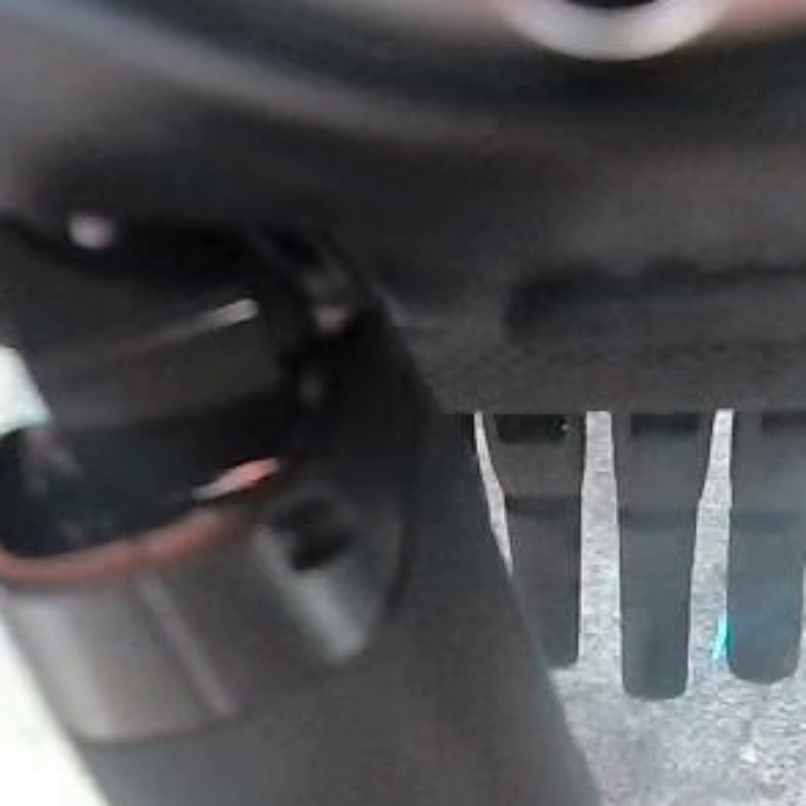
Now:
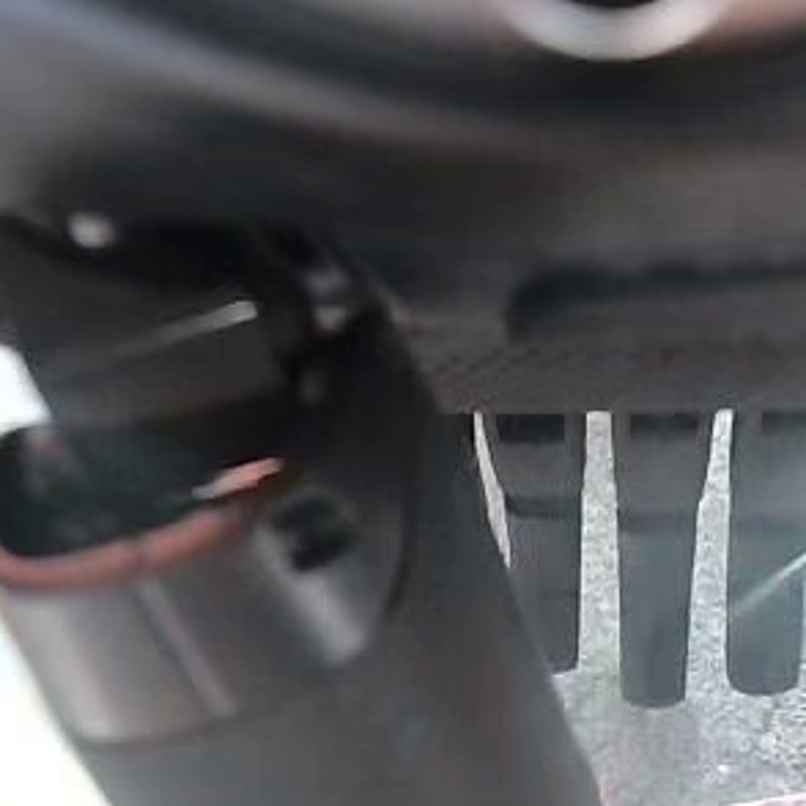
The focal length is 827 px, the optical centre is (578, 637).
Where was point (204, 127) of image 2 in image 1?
on the gripper
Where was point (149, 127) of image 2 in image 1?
on the gripper
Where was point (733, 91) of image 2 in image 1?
on the gripper
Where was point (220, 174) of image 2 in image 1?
on the gripper
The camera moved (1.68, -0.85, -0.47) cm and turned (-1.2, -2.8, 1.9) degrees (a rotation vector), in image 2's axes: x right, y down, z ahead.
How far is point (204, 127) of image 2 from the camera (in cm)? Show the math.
Same point in image 1: it moves with the camera, so can't triangulate
Depth by eye ≈ 4.6 cm
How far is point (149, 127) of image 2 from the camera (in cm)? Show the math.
Same point in image 1: it moves with the camera, so can't triangulate
Depth by eye ≈ 4.5 cm
